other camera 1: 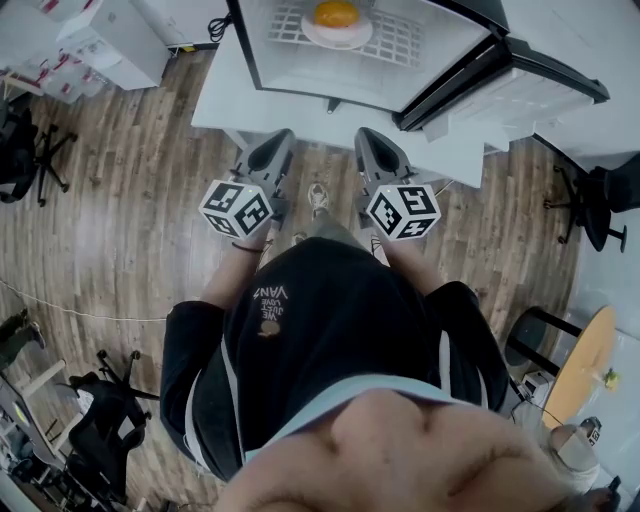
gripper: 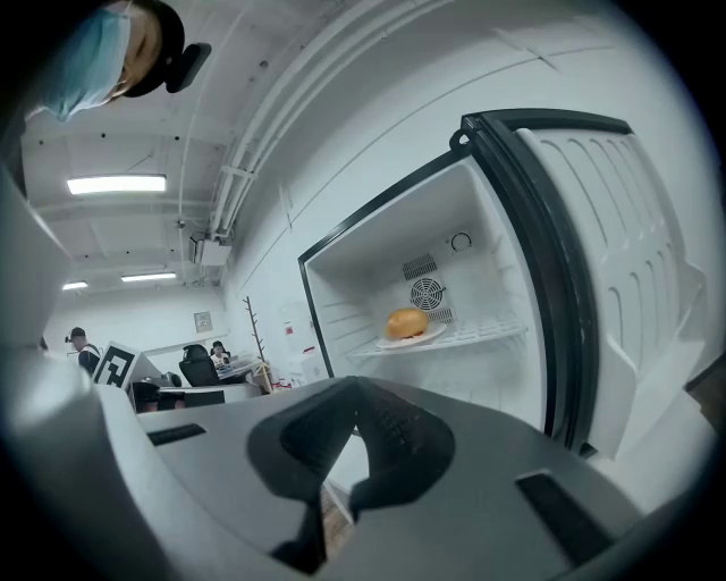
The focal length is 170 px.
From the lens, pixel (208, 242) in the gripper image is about 7.3 ft away.
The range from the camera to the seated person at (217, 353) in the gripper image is 7.9 ft.
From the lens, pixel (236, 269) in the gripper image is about 9.3 ft away.
